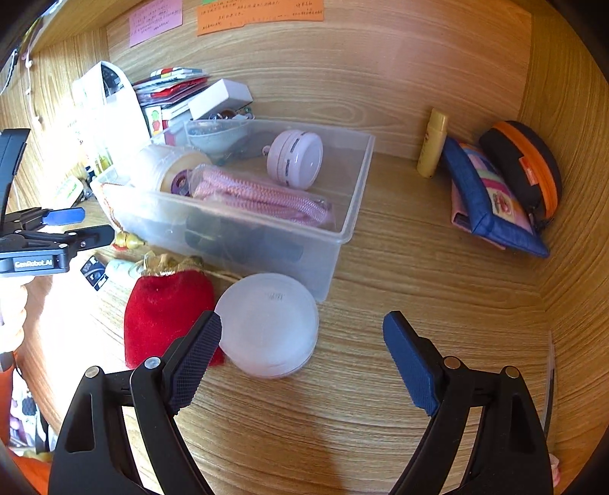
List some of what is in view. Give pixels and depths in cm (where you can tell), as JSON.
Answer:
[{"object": "orange-black pouch", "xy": [525, 163]}, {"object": "red velvet pouch", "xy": [167, 308], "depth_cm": 13.8}, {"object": "clear plastic bin", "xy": [353, 182]}, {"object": "yellow tube", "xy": [432, 142], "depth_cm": 26.1}, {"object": "blue pencil case", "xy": [491, 201], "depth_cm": 17.0}, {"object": "frosted round lid", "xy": [268, 324], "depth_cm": 12.7}]

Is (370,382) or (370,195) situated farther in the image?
(370,195)

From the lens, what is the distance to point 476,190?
18.6 centimetres

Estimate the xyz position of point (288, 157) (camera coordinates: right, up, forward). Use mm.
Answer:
(-13, 81, 194)

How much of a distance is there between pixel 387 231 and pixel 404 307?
86 millimetres

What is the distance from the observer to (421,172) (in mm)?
304

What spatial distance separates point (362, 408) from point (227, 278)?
14.1 centimetres

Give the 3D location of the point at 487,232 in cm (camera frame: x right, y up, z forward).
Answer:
(17.4, 1.7, 17.1)

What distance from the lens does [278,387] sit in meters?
0.130

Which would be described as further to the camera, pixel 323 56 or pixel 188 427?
pixel 323 56

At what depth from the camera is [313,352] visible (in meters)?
0.147

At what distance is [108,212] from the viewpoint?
7.42 inches

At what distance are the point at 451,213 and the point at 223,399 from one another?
0.295 m

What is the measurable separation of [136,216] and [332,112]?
0.303 m

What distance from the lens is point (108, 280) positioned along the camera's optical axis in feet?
0.584

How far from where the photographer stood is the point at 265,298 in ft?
0.453

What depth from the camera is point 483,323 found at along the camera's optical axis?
152mm

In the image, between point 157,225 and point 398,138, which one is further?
point 398,138
